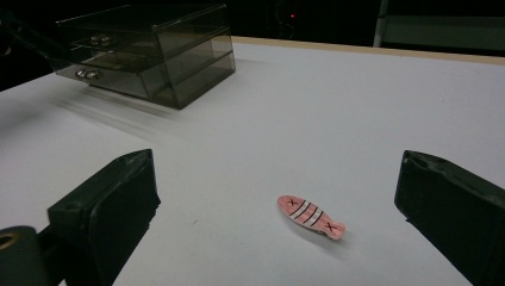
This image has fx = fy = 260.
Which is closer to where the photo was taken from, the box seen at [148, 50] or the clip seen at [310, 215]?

the clip

